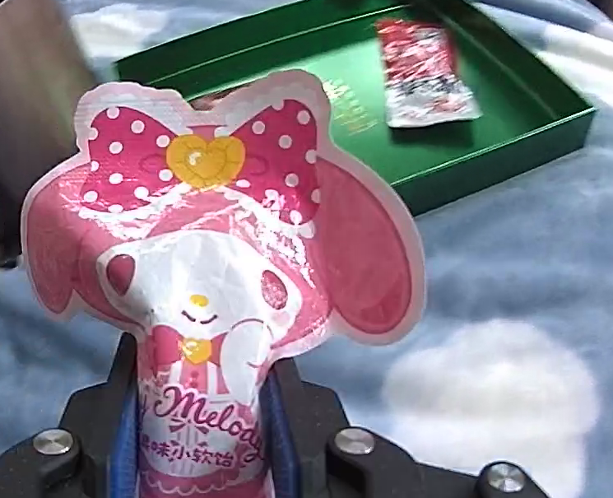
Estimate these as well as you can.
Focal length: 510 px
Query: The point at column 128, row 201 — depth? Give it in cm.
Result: around 11.3 centimetres
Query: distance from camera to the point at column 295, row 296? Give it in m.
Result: around 0.113 metres
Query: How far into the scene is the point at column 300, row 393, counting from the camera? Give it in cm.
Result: around 9.7 centimetres
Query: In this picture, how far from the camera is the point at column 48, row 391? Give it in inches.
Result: around 9.2 inches
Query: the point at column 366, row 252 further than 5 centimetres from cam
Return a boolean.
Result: true
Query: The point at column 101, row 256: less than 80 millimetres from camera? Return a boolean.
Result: false
